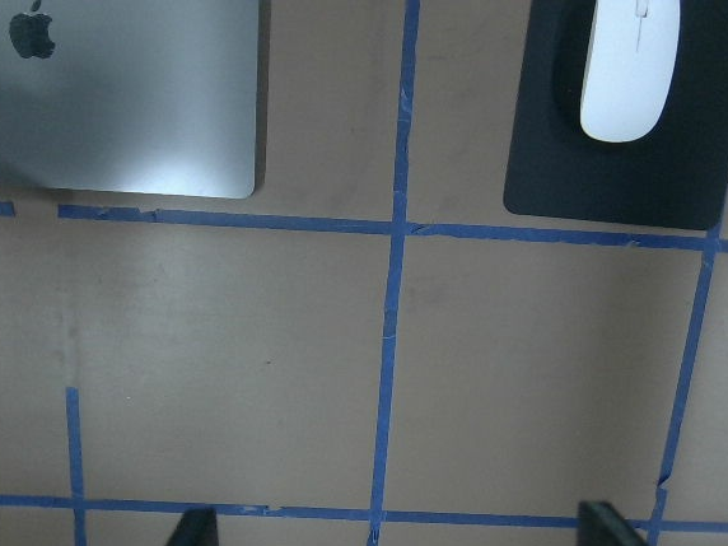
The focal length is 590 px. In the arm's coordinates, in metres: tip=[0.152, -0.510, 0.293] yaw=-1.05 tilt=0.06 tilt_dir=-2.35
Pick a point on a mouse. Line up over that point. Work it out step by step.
Mouse: at (634, 32)
Spot straight below the gripper: (360, 317)
Error right in the image ≈ 0.183 m
Error up in the image ≈ 0.194 m
Image right, in the arm's axes = (cos(yaw), sin(yaw)) = (cos(-1.05), sin(-1.05)) = (0.498, -0.867)
Image up, in the arm's axes = (-sin(yaw), cos(yaw)) = (0.867, 0.498)
Move = error right × image right + error up × image up = 0.183 × (0.498, -0.867) + 0.194 × (0.867, 0.498) = (0.259, -0.062) m
Target = tip + move = (0.152, -0.510) + (0.259, -0.062) = (0.411, -0.572) m
Distance to move = √(0.259² + (-0.062)²) = 0.266 m
Lined up before the move (within 0.02 m)? 0.266 ≥ 0.02, so no
